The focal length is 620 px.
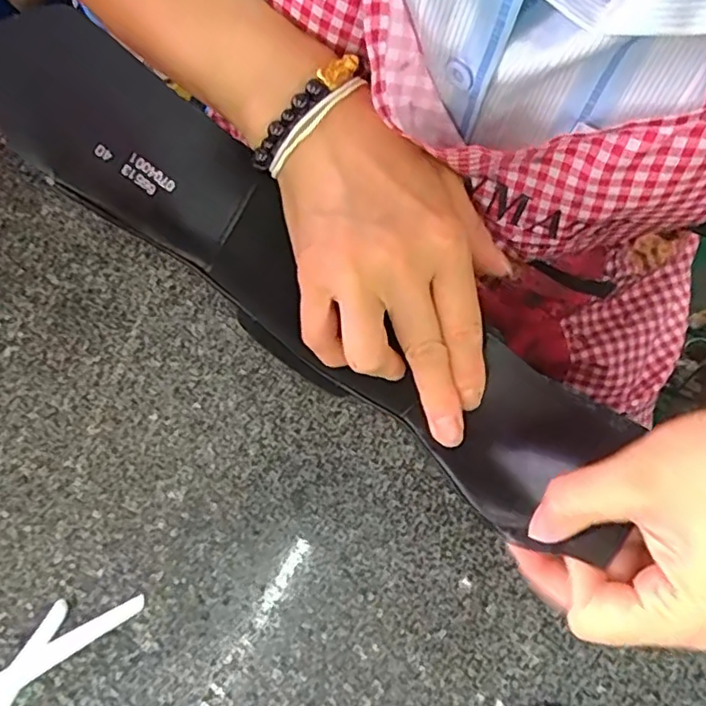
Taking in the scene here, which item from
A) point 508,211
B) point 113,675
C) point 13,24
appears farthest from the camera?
point 508,211

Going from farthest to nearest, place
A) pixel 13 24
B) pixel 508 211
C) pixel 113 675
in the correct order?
pixel 508 211, pixel 113 675, pixel 13 24

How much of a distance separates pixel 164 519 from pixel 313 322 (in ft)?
0.365

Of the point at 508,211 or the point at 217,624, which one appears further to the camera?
the point at 508,211

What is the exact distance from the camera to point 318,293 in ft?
0.872

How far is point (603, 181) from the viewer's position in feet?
0.848

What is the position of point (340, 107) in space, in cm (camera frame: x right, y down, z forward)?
(-0.5, -10.2, 25.6)

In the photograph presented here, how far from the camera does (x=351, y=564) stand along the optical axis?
277 mm

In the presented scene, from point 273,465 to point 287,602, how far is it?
5.9 centimetres

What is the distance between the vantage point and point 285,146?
260 millimetres

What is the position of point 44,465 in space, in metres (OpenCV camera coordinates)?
(-0.140, 0.051, 0.293)

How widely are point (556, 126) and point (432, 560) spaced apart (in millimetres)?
196

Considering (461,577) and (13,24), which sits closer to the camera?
(13,24)

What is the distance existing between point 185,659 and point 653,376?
1.138 ft

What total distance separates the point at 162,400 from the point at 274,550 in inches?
3.47

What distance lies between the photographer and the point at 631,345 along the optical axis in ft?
1.357

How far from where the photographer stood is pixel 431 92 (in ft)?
0.845

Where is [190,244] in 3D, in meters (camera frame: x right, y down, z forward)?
(-0.070, -0.048, 0.275)

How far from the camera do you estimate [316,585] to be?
0.275 m

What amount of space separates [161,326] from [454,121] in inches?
6.71

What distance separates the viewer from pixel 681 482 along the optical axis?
20.9 centimetres

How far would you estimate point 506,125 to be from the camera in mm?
274

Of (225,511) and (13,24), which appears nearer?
(13,24)
